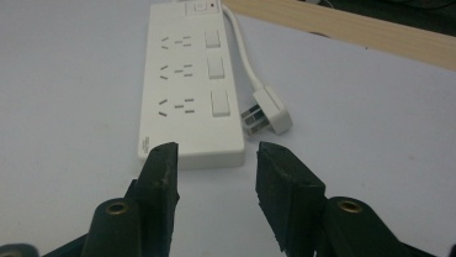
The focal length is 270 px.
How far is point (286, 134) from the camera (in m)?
0.240
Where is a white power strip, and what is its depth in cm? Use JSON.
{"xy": [190, 115], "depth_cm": 22.9}
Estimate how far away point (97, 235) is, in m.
0.061
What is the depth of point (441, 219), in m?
0.192
